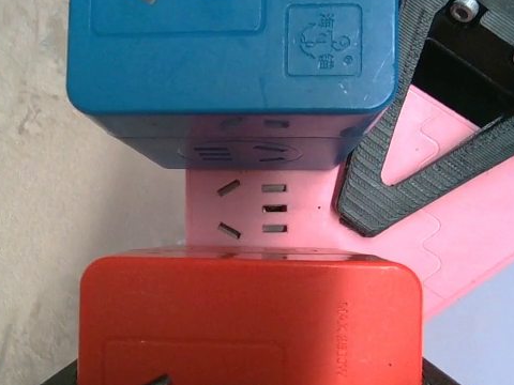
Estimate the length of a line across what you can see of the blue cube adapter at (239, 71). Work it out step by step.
Actual size ≈ 5.6 cm
Opposite edges: (66, 71), (396, 71)
Apparent size = 396 - 66 = 330 px
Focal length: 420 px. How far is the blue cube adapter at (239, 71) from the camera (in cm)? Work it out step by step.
Depth = focal length · actual size / apparent size = 420 · 5.6 / 330 = 7.1 cm
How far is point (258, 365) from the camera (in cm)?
6.8
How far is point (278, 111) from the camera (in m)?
0.071
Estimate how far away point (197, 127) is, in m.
0.081
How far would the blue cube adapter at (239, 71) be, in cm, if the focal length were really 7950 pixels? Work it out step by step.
Depth = focal length · actual size / apparent size = 7950 · 5.6 / 330 = 134.9 cm
